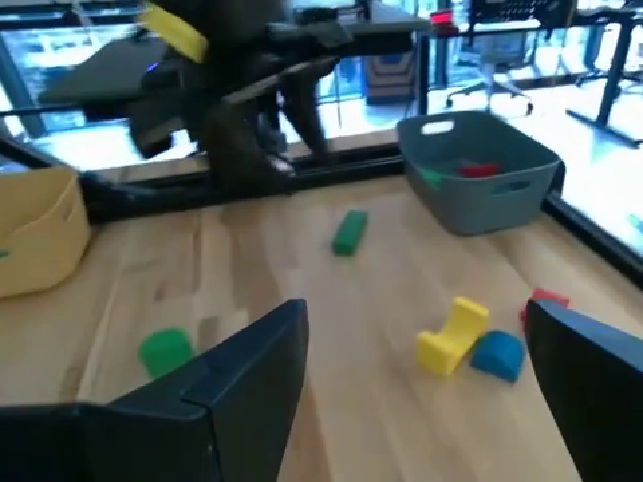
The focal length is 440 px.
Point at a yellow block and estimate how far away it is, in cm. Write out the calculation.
Position in the image: (445, 346)
Edges: (425, 366), (476, 303)
Apparent span = sqrt((476 - 425)^2 + (366 - 303)^2) = 81 px
Physical span: about 6.6 cm
Distance from the camera = focal length * physical span / apparent span = 440 * 6.6 / 81 = 35.9 cm
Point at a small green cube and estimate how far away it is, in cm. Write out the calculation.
Position in the image: (165, 348)
Edges: (143, 362), (188, 338)
Apparent span = sqrt((188 - 143)^2 + (362 - 338)^2) = 51 px
Physical span: about 3.7 cm
Distance from the camera = focal length * physical span / apparent span = 440 * 3.7 / 51 = 31.9 cm
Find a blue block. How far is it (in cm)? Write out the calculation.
Position in the image: (498, 348)
Edges: (475, 344), (522, 362)
Apparent span = sqrt((522 - 475)^2 + (362 - 344)^2) = 50 px
Physical span: about 3.7 cm
Distance from the camera = focal length * physical span / apparent span = 440 * 3.7 / 50 = 32.6 cm
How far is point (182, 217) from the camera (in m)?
0.55
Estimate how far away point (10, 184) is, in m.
0.48
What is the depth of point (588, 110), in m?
3.24
